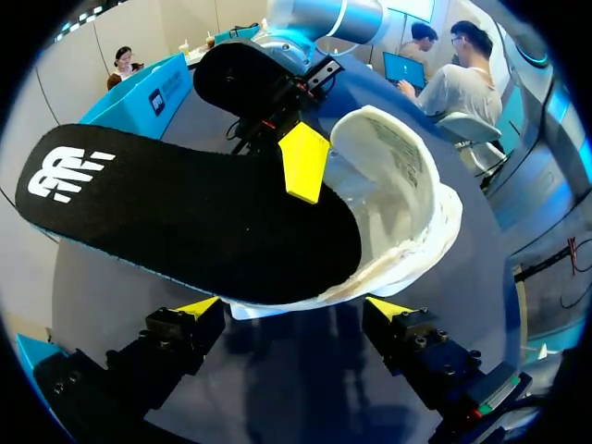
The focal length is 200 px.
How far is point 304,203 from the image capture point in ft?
0.357

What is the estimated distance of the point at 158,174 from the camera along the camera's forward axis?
0.065m

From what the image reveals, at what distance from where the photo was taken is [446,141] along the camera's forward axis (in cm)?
32.0

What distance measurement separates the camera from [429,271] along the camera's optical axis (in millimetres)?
193

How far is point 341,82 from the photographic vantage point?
421 millimetres

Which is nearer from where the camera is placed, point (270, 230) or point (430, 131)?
point (270, 230)

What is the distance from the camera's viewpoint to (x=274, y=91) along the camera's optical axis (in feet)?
0.427

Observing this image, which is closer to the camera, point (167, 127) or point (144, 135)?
point (144, 135)

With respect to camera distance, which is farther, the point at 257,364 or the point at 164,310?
the point at 257,364

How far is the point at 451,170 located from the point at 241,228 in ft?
1.292

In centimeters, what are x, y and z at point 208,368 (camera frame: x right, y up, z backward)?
(-8.8, -14.5, -14.7)

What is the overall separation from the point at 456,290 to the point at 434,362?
21.1 cm

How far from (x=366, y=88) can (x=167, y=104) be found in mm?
513

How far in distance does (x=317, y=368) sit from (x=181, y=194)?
184 mm

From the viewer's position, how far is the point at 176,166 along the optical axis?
7.1cm

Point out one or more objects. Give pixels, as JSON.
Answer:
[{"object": "shoe", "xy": [398, 185]}]

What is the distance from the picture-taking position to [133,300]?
17.3 cm

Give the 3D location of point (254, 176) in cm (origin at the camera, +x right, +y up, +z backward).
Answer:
(-2.0, 2.5, -9.4)
